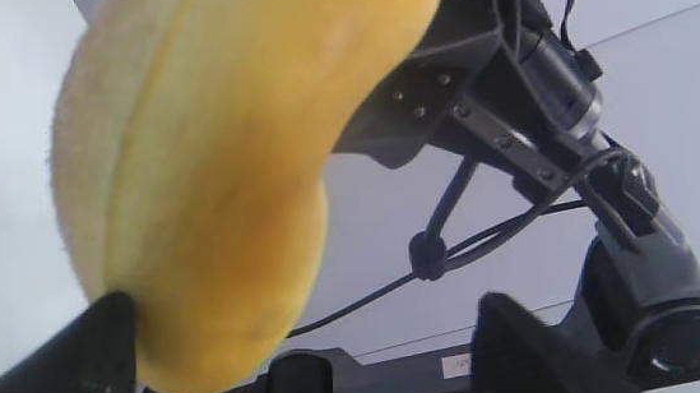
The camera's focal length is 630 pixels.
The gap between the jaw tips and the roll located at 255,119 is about 1.8 in.
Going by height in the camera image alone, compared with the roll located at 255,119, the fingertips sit lower.
